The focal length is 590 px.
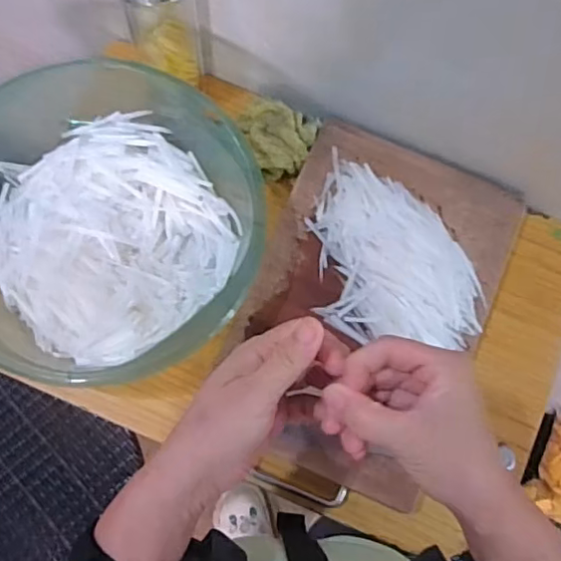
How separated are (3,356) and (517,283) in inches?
21.00

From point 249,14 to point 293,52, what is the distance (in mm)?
56

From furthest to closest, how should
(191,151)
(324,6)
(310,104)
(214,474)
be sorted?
1. (310,104)
2. (191,151)
3. (324,6)
4. (214,474)

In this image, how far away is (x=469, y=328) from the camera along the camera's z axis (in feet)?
1.968

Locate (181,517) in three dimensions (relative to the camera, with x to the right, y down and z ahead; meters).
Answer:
(-0.057, 0.138, 0.324)

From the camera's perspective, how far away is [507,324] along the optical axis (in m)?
0.649

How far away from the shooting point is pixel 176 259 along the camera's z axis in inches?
24.01

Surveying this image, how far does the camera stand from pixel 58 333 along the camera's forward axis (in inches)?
22.28

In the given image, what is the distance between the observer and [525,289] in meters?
0.658

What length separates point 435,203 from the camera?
2.147 feet

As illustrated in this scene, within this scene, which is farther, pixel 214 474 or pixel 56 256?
pixel 56 256

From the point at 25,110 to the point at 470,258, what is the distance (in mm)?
488

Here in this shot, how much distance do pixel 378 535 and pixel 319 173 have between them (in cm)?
37.9

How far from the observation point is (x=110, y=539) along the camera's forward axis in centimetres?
31.3

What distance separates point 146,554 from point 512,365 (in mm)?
464

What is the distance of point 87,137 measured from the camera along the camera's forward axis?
616 mm

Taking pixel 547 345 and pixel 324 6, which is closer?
pixel 324 6

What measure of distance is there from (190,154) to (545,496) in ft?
3.488

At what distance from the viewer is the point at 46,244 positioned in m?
0.564

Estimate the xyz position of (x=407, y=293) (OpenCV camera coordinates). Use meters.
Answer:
(0.124, 0.015, 0.581)

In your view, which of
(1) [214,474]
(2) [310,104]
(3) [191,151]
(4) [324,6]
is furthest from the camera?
(2) [310,104]

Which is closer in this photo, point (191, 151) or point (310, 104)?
point (191, 151)

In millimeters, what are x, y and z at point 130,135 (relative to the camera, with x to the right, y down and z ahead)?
(-155, -146, 626)
